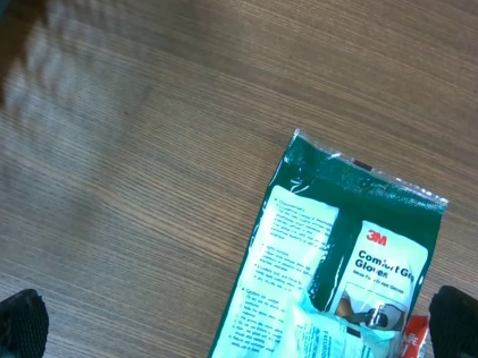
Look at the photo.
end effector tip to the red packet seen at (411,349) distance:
21.1 cm.
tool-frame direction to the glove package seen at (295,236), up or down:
Down.
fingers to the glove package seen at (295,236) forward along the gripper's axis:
14.9 cm.
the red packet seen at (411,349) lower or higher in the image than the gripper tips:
Lower.
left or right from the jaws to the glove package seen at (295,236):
Right.
